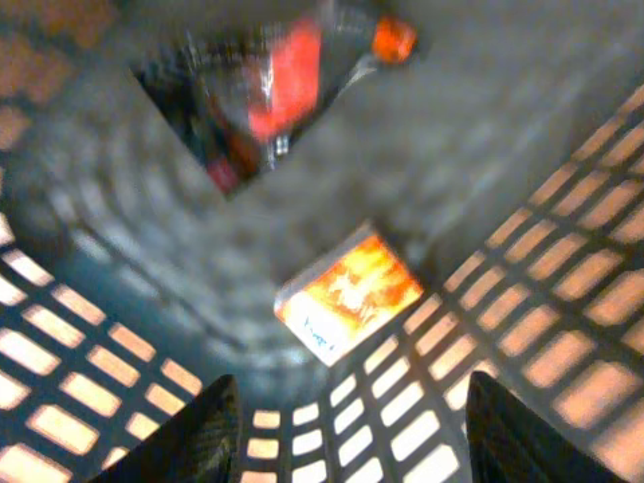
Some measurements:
Operator: Checking: how far is the spot at pixel x=467, y=77 from my camera right now?
Robot: 250mm
Operator: The spot at pixel x=18, y=144 closer than the spot at pixel x=203, y=419? Return a boolean.
Robot: False
Operator: which one closer to camera, the spot at pixel x=596, y=94 or the spot at pixel x=101, y=411?
Robot: The spot at pixel x=101, y=411
